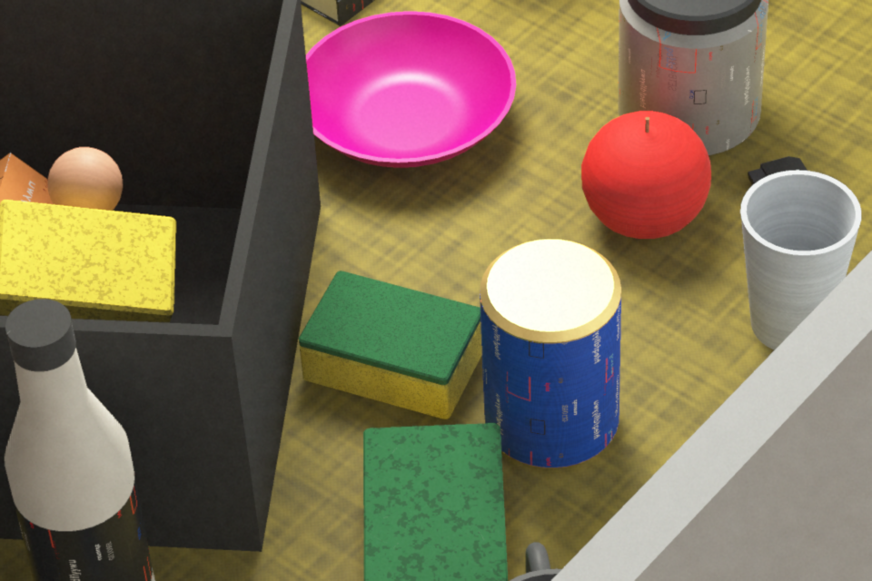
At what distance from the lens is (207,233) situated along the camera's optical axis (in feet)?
5.170

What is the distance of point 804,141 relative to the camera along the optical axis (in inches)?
63.56

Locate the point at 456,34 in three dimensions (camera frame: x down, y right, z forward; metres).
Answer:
(-0.160, 0.013, 1.657)

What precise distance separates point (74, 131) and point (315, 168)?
0.142 metres

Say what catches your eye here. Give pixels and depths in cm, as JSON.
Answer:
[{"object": "sponge", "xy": [391, 344], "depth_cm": 146.6}, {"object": "cup", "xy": [795, 226], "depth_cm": 149.2}]

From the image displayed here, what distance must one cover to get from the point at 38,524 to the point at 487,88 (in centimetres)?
47.9

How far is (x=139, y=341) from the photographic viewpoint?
1.300 metres

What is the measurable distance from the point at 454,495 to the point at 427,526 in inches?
0.97

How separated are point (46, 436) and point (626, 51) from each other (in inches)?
19.11

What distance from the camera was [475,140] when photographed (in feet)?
5.187

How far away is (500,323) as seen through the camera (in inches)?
54.17

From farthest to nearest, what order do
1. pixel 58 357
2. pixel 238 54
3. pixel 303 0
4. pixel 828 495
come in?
pixel 303 0 → pixel 238 54 → pixel 58 357 → pixel 828 495

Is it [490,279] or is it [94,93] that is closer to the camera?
[490,279]

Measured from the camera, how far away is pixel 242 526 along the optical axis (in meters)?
1.401

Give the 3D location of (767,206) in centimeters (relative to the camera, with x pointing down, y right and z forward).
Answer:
(-4.7, 18.4, 147.6)

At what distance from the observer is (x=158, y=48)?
1501 millimetres

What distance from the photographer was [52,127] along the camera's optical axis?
5.098 ft

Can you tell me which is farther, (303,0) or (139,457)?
(303,0)
